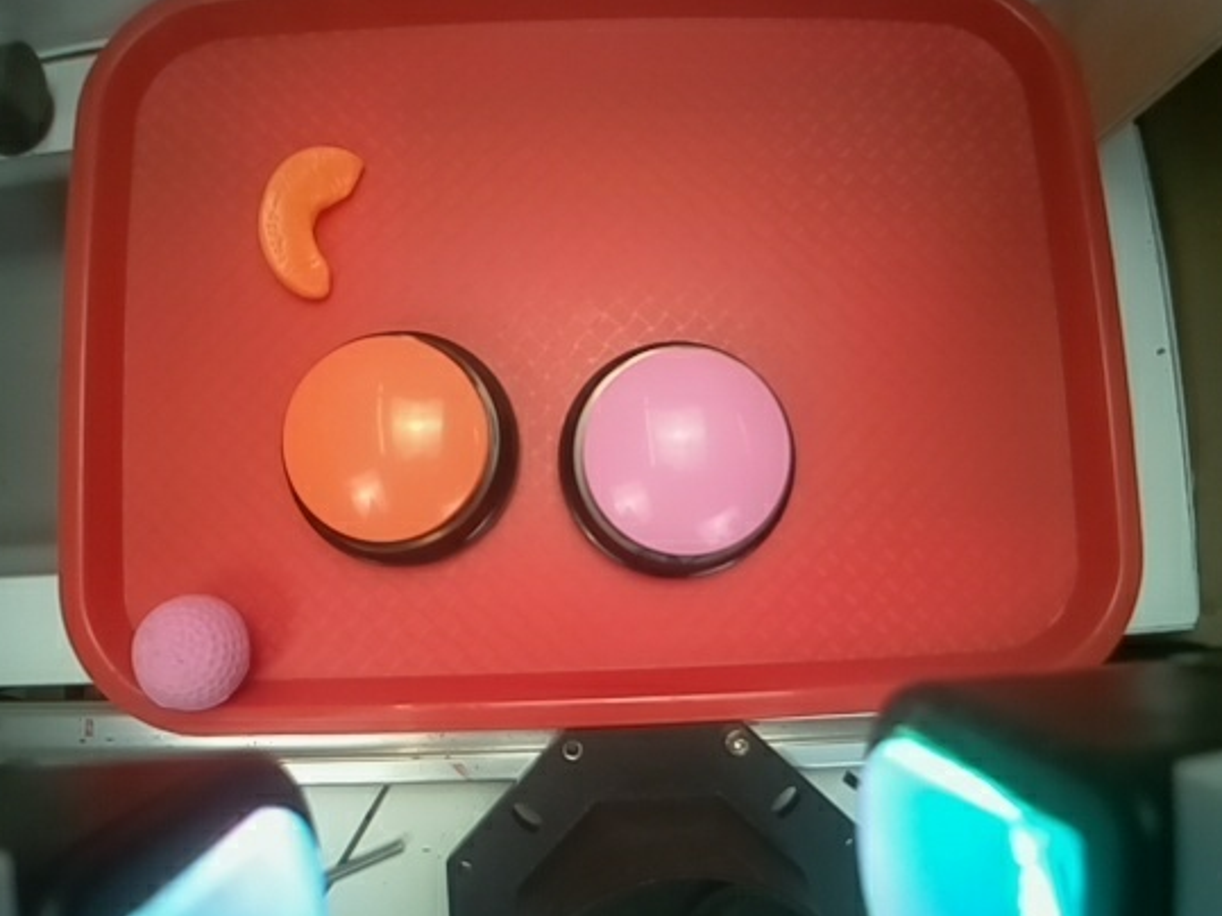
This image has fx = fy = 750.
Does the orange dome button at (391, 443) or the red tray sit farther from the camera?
The red tray
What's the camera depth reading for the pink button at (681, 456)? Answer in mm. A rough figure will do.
Approximately 253 millimeters
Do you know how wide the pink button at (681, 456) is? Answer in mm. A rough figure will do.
Approximately 80 millimeters
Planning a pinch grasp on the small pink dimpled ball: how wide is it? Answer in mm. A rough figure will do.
Approximately 39 millimeters
